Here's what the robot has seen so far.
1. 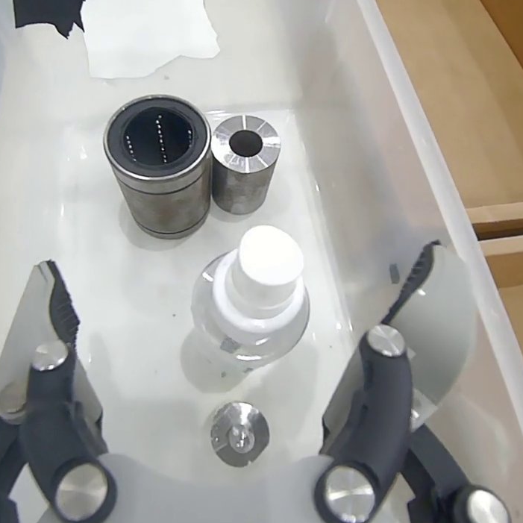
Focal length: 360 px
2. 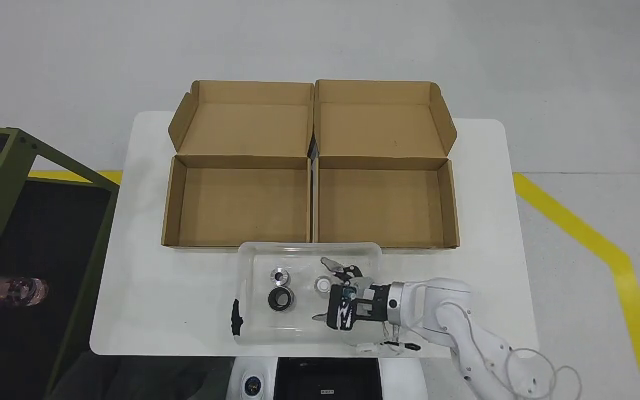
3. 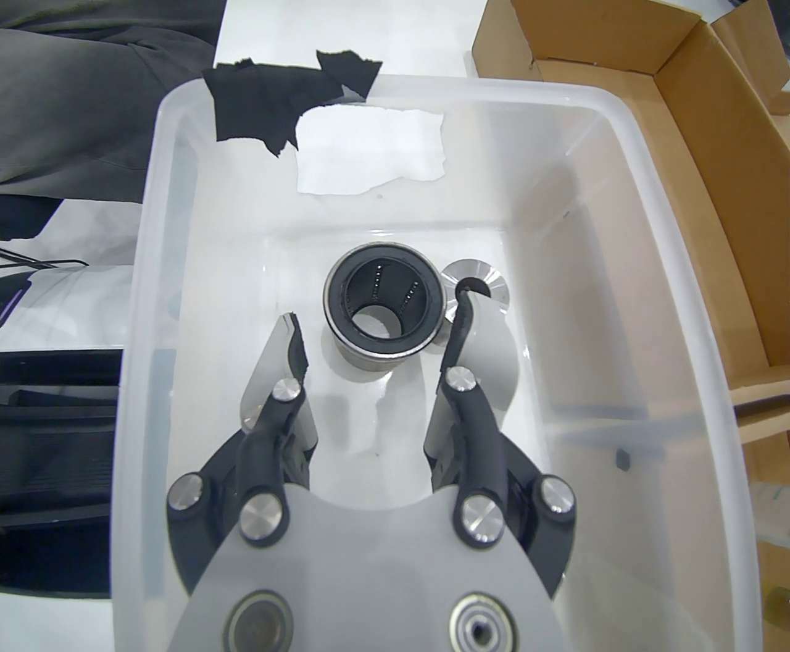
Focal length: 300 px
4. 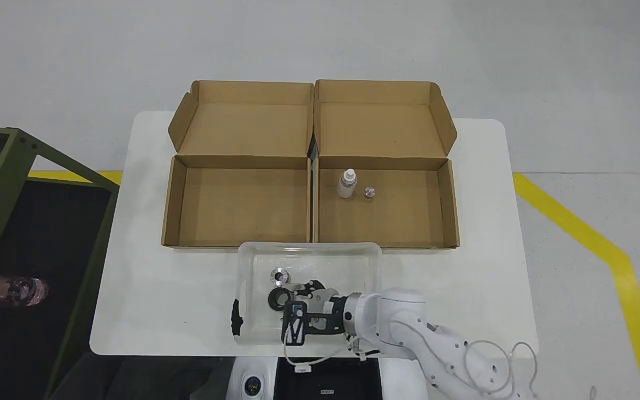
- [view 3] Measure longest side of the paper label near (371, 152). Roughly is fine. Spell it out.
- Seven centimetres
